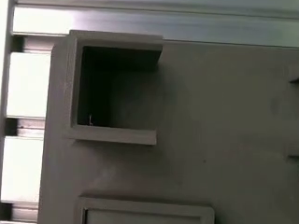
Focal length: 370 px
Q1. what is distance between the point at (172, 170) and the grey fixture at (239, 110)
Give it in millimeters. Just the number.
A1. 41

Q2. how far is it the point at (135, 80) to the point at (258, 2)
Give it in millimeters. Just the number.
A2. 72

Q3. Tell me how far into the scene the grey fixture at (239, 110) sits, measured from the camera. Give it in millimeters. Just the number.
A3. 172

